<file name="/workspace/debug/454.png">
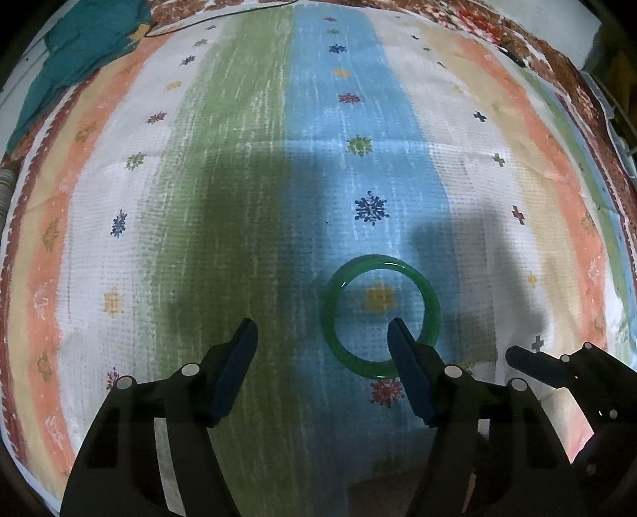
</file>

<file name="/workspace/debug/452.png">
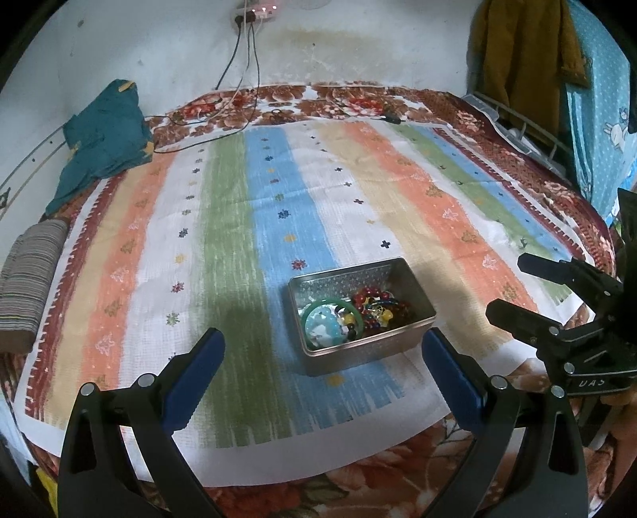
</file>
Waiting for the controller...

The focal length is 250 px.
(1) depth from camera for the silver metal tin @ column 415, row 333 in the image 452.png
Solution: 237 millimeters.
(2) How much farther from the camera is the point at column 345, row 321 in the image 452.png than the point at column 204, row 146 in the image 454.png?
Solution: 135 millimeters.
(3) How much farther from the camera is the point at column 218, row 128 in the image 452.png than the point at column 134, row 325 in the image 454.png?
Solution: 576 millimeters.
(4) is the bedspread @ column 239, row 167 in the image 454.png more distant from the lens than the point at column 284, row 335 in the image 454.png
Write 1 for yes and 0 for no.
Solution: 1
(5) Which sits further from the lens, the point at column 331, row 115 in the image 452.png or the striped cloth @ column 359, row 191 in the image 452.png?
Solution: The point at column 331, row 115 in the image 452.png.
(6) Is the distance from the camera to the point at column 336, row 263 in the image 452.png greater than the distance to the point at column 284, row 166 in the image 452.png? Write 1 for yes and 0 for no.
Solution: 0
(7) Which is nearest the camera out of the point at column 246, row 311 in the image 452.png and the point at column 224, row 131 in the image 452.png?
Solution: The point at column 246, row 311 in the image 452.png.
